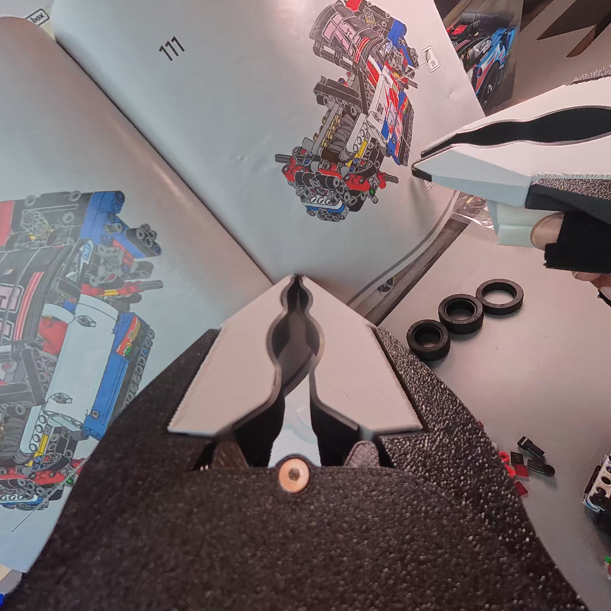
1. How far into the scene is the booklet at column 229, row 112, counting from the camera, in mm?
129 millimeters
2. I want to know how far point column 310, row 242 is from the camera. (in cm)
14.7 centimeters
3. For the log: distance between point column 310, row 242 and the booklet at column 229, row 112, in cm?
7.4 centimeters
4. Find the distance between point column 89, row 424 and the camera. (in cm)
12.5 centimeters
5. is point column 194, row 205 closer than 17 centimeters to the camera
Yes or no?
Yes
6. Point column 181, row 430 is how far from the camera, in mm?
63 millimeters
